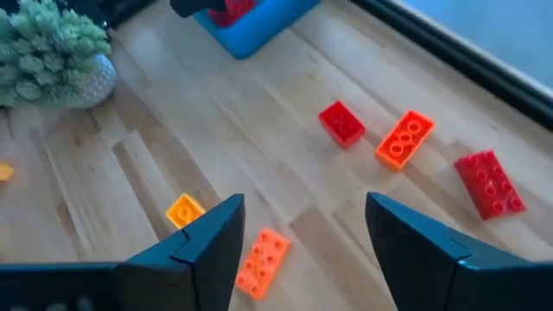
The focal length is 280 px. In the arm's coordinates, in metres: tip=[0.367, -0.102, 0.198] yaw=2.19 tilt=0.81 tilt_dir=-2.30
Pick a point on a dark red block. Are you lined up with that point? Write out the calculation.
Dark red block: pixel (489, 183)
Spot straight below the gripper: (335, 254)
Offset right in the image ≈ 0.152 m
Offset up in the image ≈ 0.062 m
Image right, in the arm's axes = (cos(yaw), sin(yaw)) = (cos(2.19), sin(2.19)) = (-0.580, 0.814)
Image up, in the arm's axes = (-sin(yaw), cos(yaw)) = (-0.814, -0.580)
Move = offset right × image right + offset up × image up = 0.152 × (-0.580, 0.814) + 0.062 × (-0.814, -0.580) = (-0.139, 0.088) m
Target = tip + move = (0.367, -0.102) + (-0.139, 0.088) = (0.228, -0.014) m
Length of the move = √((-0.139)² + 0.088²) = 0.165 m
Lined up (within 0.02 m)? 0.165 ≥ 0.02, so no
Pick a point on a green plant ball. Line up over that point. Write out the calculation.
Green plant ball: pixel (52, 52)
Spot straight below the gripper: (335, 254)
Offset right in the image ≈ -0.314 m
Offset up in the image ≈ 0.223 m
Image right, in the arm's axes = (cos(yaw), sin(yaw)) = (cos(2.19), sin(2.19)) = (-0.580, 0.814)
Image up, in the arm's axes = (-sin(yaw), cos(yaw)) = (-0.814, -0.580)
Move = offset right × image right + offset up × image up = -0.314 × (-0.580, 0.814) + 0.223 × (-0.814, -0.580) = (0.001, -0.385) m
Target = tip + move = (0.367, -0.102) + (0.001, -0.385) = (0.368, -0.487) m
Length of the move = √(0.001² + (-0.385)²) = 0.385 m
Already lined up (within 0.02 m)? 0.385 ≥ 0.02, so no
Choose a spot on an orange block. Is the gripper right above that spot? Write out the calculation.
Orange block: pixel (404, 137)
Spot straight below the gripper: (335, 254)
Offset right in the image ≈ 0.084 m
Offset up in the image ≈ 0.117 m
Image right, in the arm's axes = (cos(yaw), sin(yaw)) = (cos(2.19), sin(2.19)) = (-0.580, 0.814)
Image up, in the arm's axes = (-sin(yaw), cos(yaw)) = (-0.814, -0.580)
Move = offset right × image right + offset up × image up = 0.084 × (-0.580, 0.814) + 0.117 × (-0.814, -0.580) = (-0.144, 0.001) m
Target = tip + move = (0.367, -0.102) + (-0.144, 0.001) = (0.223, -0.101) m
Length of the move = √((-0.144)² + 0.001²) = 0.144 m
Lined up (within 0.02 m)? 0.144 ≥ 0.02, so no
